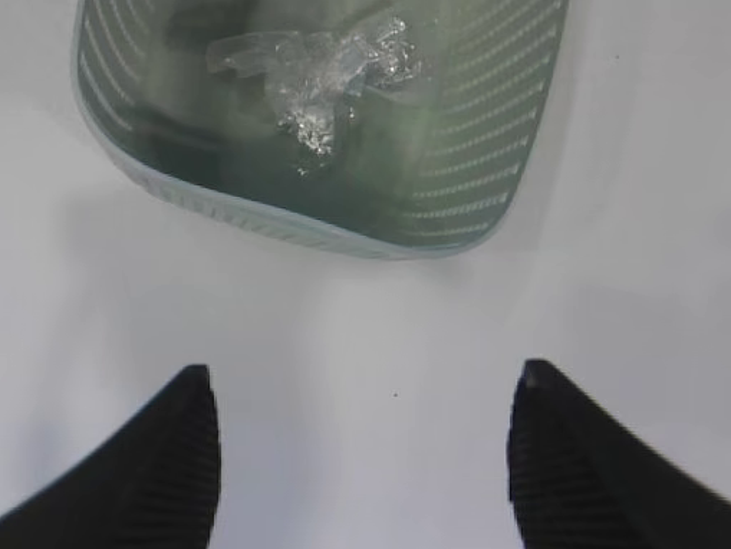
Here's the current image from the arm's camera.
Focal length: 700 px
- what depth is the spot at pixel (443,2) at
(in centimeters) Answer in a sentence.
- From where the picture was taken, the spot at pixel (443,2) is about 34.2 centimeters away.
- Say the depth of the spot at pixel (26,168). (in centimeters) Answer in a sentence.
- From the lens, the spot at pixel (26,168) is about 28.1 centimeters away.
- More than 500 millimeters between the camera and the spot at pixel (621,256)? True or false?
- False
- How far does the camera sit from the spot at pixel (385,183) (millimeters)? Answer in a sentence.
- The camera sees the spot at pixel (385,183) at a depth of 322 millimeters.
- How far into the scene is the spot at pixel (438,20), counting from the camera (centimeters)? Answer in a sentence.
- The spot at pixel (438,20) is at a depth of 34.1 centimeters.
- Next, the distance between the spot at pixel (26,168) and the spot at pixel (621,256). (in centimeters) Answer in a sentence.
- Going straight from the spot at pixel (26,168) to the spot at pixel (621,256) covers 27.6 centimeters.
